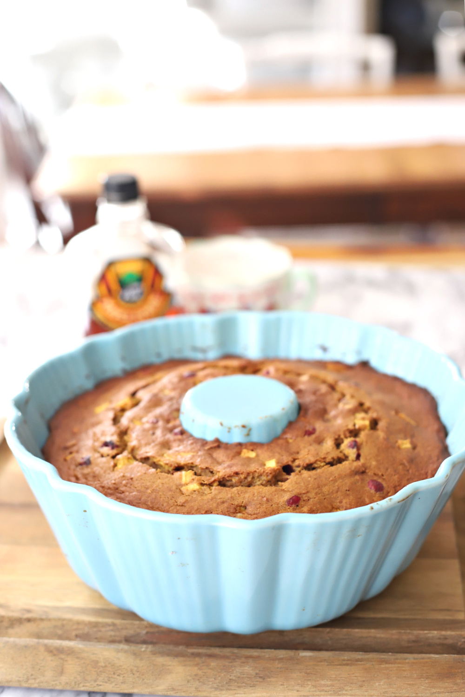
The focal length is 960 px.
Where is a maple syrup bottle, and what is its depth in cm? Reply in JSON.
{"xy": [123, 259], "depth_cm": 84.0}
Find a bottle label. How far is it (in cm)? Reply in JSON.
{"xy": [129, 293], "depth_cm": 84.9}
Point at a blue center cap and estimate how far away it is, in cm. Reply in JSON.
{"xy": [239, 409], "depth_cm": 65.3}
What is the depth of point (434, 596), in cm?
65.8
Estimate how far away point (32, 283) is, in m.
1.048
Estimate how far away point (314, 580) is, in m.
0.602
